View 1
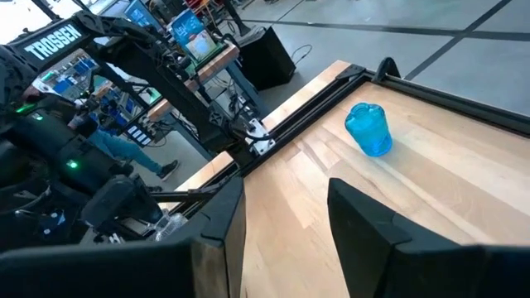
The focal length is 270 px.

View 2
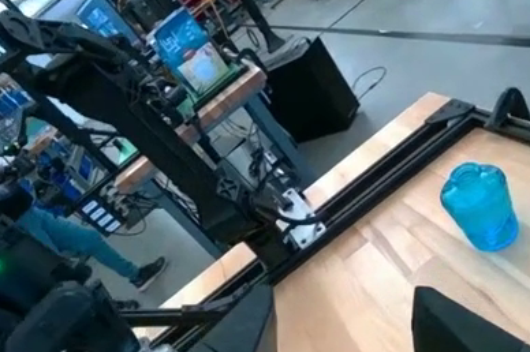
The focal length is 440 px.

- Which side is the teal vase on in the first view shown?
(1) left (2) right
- 2
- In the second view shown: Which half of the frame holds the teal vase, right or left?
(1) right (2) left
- 1
